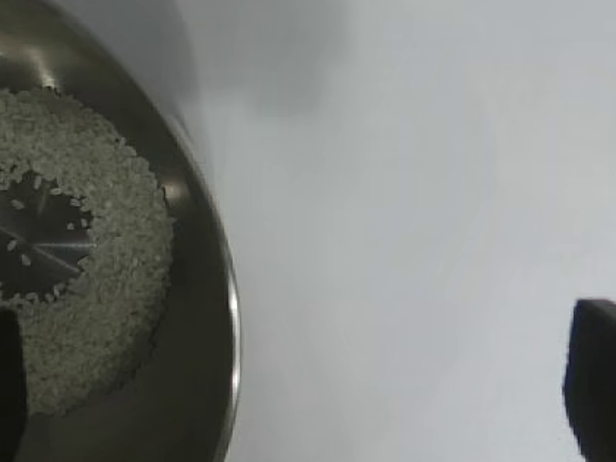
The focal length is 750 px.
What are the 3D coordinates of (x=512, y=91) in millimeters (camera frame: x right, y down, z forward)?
(75, -51, 274)

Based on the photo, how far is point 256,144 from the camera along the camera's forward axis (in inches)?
11.08

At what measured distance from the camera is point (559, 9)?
0.269 m

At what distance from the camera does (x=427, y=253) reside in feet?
0.928

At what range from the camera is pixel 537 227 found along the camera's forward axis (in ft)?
0.916

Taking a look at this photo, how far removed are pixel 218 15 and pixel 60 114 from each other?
6.9cm

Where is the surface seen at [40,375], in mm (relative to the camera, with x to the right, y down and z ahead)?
(-99, 53, 282)

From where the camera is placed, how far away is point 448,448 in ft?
0.957

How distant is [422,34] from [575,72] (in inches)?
2.22

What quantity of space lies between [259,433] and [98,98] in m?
0.140

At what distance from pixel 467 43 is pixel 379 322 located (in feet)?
0.357

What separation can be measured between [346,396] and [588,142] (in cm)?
13.0

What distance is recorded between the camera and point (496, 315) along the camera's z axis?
284mm

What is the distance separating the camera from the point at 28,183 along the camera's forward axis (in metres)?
0.279

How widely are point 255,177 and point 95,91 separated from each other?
66 millimetres

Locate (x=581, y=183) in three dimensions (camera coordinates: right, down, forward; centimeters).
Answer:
(9.9, -1.8, 27.7)

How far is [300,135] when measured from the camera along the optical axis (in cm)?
28.0

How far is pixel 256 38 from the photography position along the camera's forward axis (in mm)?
277
